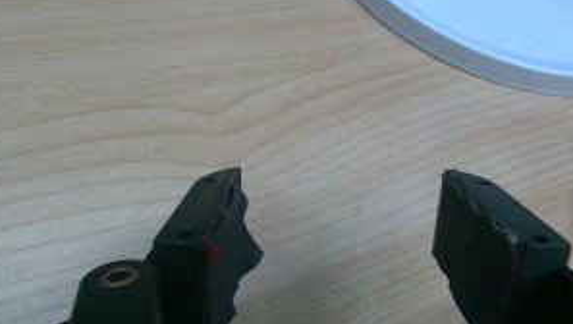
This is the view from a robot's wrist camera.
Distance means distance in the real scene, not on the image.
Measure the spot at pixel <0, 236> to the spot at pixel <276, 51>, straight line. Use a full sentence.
Between the spot at pixel <0, 236> and the spot at pixel <276, 51>, the distance is 0.130 meters.
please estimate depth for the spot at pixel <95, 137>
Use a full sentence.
As far as I can tell, the spot at pixel <95, 137> is 0.155 meters from the camera.
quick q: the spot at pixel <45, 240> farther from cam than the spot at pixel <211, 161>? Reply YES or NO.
NO.
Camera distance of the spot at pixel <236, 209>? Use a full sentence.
The distance between the lens and the spot at pixel <236, 209> is 0.092 meters.
